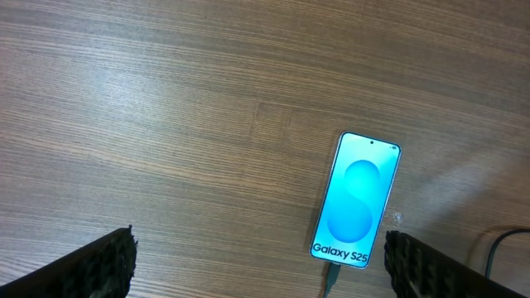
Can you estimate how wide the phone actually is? approximately 7.0 cm
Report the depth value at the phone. approximately 29.6 cm
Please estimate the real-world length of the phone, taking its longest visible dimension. approximately 14.6 cm
